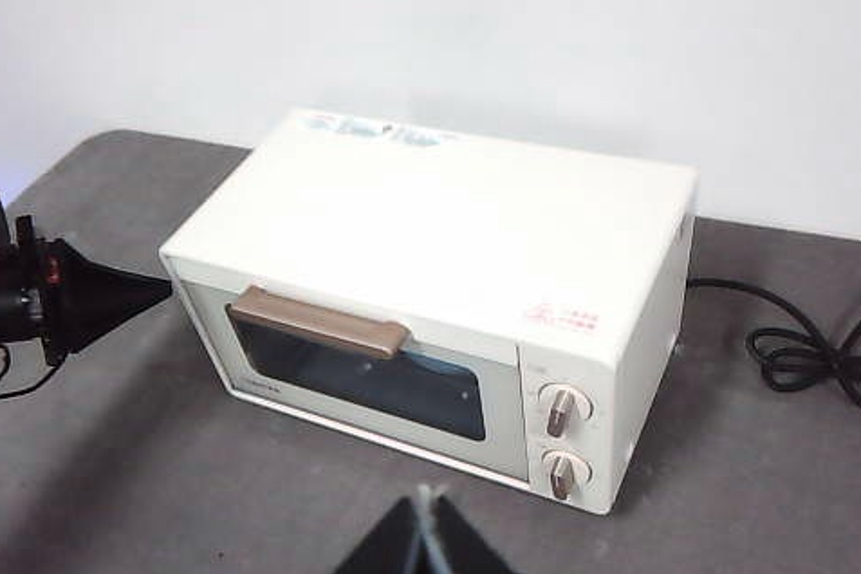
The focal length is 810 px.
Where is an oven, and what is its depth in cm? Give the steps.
Location: (466, 199)
Edges: (372, 441), (470, 135)
Size in the image = sqrt((470 - 372)^2 + (441 - 135)^2) = 321 px
True size: about 27.0 cm
Depth = focal length * true size / size in the image = 810 * 27.0 / 321 = 68.1 cm
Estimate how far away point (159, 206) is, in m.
1.031
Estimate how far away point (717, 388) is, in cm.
72.4
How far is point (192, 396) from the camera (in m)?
0.800
